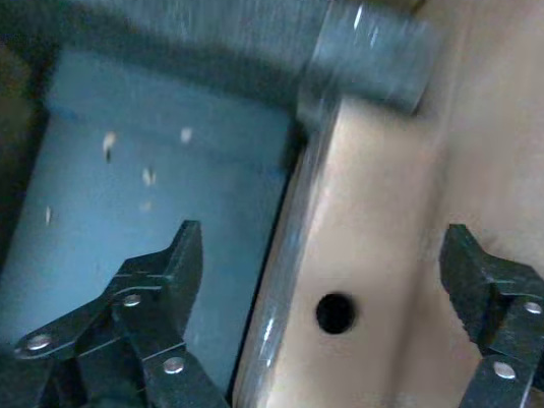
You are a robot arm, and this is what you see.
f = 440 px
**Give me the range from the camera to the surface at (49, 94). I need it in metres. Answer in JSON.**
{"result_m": 0.287}

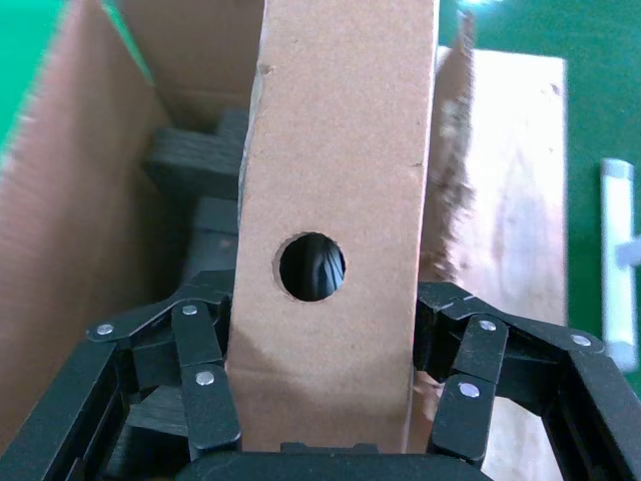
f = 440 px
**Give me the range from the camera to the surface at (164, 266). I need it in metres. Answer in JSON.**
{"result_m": 0.527}

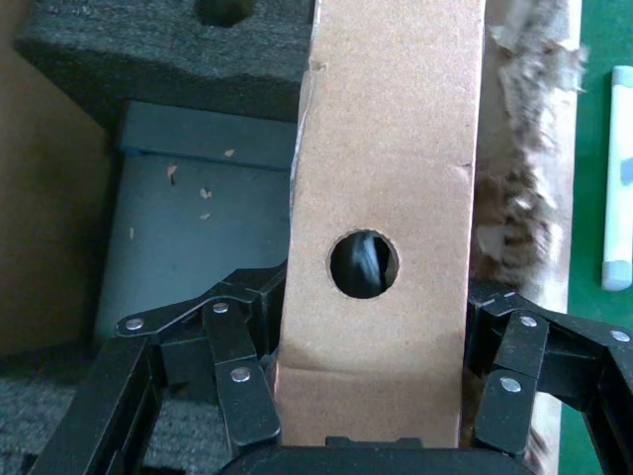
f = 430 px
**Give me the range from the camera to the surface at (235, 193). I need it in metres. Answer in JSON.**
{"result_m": 0.370}

